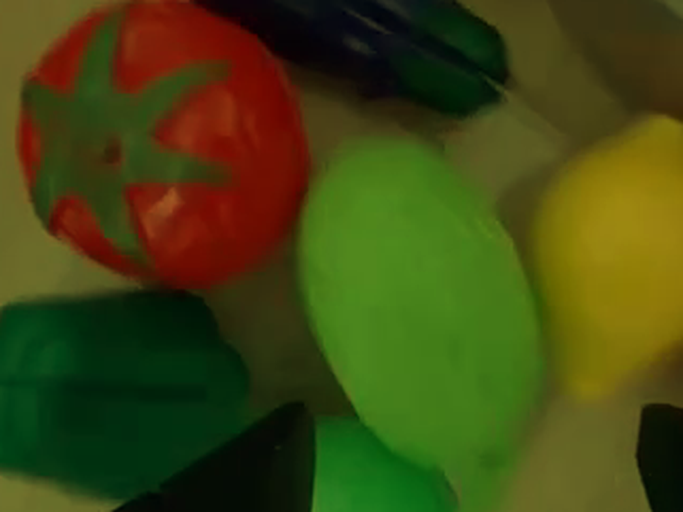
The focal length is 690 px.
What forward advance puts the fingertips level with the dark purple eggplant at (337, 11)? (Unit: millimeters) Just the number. 48
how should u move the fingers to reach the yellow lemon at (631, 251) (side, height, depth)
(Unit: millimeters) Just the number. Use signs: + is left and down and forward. (-32, -22, 35)
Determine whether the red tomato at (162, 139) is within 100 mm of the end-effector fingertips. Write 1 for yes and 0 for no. 1
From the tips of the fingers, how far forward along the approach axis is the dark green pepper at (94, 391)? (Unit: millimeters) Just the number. 12
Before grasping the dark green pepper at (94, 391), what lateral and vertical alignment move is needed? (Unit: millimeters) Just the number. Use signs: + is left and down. (66, -3)
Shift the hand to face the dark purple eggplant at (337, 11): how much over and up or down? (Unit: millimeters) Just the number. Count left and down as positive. (25, -66)
